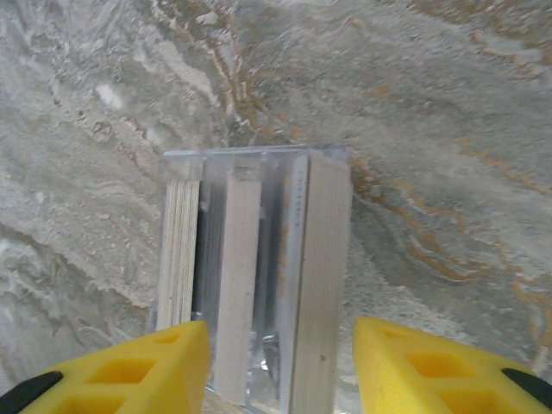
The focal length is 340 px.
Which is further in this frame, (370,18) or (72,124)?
(72,124)

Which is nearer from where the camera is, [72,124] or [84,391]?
[84,391]

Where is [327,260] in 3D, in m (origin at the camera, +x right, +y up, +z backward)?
(0.016, -0.017, -0.109)

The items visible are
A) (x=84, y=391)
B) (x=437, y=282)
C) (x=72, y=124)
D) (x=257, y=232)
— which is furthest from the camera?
(x=72, y=124)

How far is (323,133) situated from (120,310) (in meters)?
0.192

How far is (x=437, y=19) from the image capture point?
155 millimetres

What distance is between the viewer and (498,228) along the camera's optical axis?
144 millimetres

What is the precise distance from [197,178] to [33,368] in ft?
0.890

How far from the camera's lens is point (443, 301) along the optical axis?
153 millimetres

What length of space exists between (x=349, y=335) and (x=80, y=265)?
0.701ft

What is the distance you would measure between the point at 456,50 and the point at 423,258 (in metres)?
0.097

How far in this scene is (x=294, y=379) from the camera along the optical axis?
10.1cm

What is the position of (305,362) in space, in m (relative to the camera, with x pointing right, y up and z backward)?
(0.009, -0.048, -0.103)

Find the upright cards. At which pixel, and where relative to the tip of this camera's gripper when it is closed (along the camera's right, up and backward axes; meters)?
(251, 259), offset (-0.010, 0.016, -0.030)

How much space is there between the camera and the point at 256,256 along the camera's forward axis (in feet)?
0.405

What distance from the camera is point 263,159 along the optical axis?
0.130 metres

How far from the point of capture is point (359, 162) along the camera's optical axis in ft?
0.560

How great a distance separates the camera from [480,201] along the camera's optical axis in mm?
147
